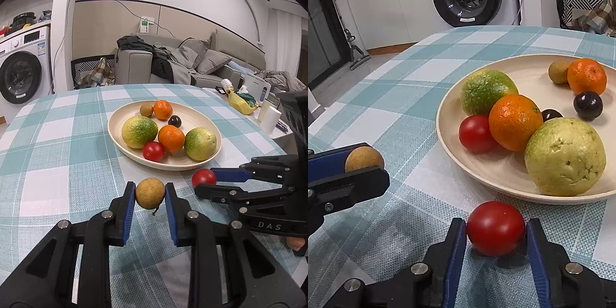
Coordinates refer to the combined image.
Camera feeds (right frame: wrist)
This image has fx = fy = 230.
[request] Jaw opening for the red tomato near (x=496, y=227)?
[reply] Close to 3.0 cm.
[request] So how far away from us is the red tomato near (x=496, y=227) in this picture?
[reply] 11.2 cm from the camera.
